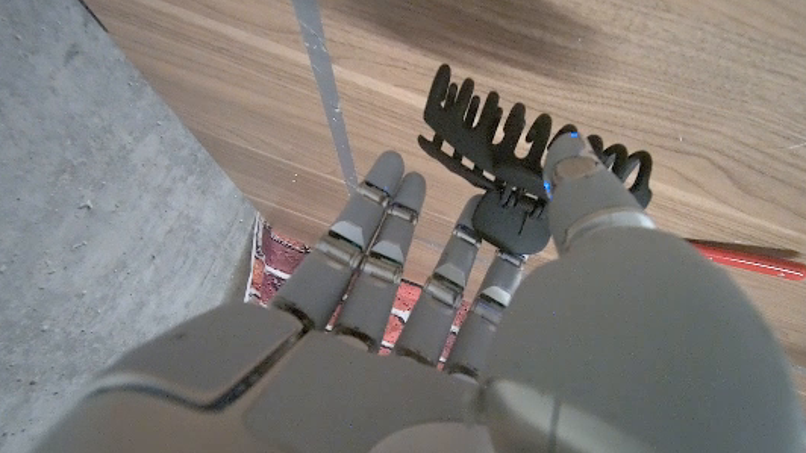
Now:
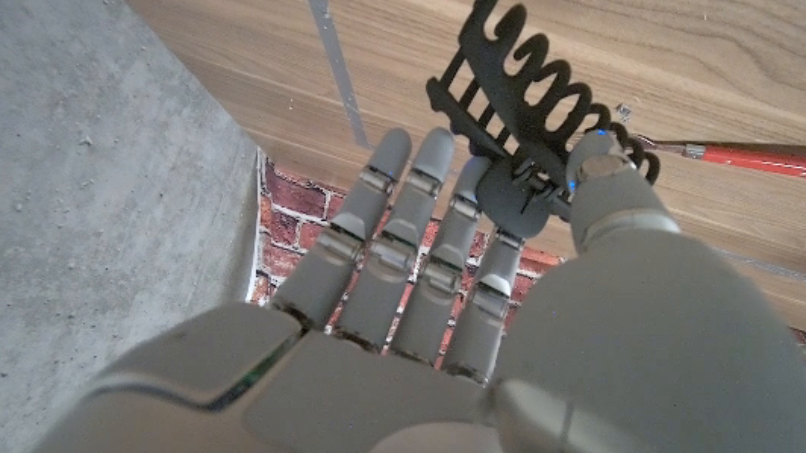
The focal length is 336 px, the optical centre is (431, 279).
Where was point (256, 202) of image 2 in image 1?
[249, 264]
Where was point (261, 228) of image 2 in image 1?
[251, 290]
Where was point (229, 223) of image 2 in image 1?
[219, 284]
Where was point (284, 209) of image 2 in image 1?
[276, 272]
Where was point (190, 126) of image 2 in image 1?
[193, 192]
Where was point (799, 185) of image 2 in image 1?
[777, 282]
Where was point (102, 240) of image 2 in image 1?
[83, 301]
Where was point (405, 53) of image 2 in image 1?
[407, 145]
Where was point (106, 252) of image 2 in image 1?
[86, 313]
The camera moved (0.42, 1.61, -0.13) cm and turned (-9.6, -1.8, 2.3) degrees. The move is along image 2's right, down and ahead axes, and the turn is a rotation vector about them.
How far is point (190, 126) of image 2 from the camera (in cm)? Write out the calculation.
Same point in image 1: (193, 192)
Lens distortion: small, but non-square pixels can throw off triangulation
Estimated depth ~ 45.9 cm
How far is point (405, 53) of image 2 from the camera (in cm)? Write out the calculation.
Same point in image 1: (407, 145)
Lens distortion: small, but non-square pixels can throw off triangulation
Estimated depth ~ 29.6 cm
